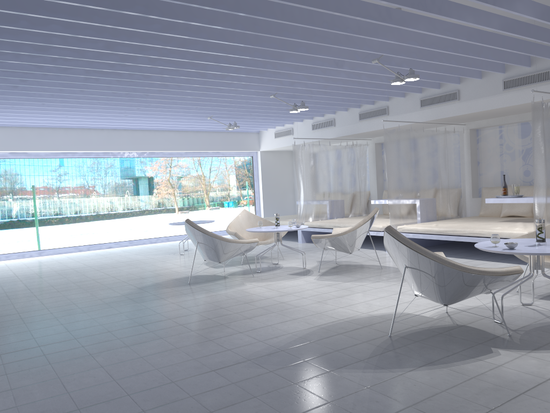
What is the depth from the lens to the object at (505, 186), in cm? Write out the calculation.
Opposite edges: (504, 174), (504, 195)
Physical size across the view ≈ 29.6 cm
Apparent size = 195 - 174 = 21 px
Focal length ≈ 480 px
Distance = focal length × physical size / apparent size = 480 × 29.6 / 21 = 676.6 cm
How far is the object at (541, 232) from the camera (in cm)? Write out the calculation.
Opposite edges: (540, 218), (541, 242)
Physical size across the view ≈ 17.6 cm
Apparent size = √((541 - 540)² + (242 - 218)²) = 24 px
Distance = focal length × physical size / apparent size = 480 × 17.6 / 24 = 352.0 cm
